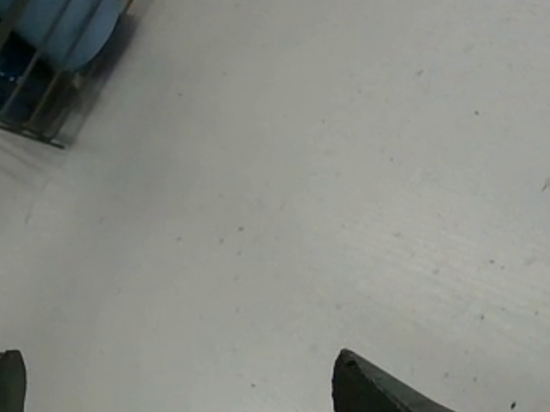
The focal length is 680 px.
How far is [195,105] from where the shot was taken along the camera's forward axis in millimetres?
485

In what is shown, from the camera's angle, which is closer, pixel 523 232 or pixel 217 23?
pixel 523 232

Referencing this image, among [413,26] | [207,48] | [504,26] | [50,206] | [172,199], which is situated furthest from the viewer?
[50,206]

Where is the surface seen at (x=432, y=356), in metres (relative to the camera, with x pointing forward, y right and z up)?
(0.317, 0.071, -0.069)

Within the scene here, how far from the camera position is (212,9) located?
0.52 m

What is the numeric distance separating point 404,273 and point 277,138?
0.426 feet

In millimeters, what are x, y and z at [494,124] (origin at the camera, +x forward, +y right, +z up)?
(350, 105, 39)

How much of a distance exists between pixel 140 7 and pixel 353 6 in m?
0.22

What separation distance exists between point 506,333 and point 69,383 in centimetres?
28.5

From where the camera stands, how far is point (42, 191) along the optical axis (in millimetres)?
555

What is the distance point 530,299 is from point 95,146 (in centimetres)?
35.4

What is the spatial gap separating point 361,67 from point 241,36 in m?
0.11

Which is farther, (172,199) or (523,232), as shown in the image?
(172,199)

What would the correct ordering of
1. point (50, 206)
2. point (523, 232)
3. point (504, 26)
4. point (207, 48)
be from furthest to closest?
point (50, 206), point (207, 48), point (504, 26), point (523, 232)

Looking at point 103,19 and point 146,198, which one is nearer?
point 146,198

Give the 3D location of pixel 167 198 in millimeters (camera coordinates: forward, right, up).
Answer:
(463, -74, 5)

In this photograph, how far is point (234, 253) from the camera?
409mm

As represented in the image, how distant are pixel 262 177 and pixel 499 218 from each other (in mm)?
146

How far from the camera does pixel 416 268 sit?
0.34 m

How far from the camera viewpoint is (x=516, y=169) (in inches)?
13.16

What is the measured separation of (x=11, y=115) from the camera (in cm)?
55.4

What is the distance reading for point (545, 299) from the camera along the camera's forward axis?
0.993 ft

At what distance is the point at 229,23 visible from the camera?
501 millimetres
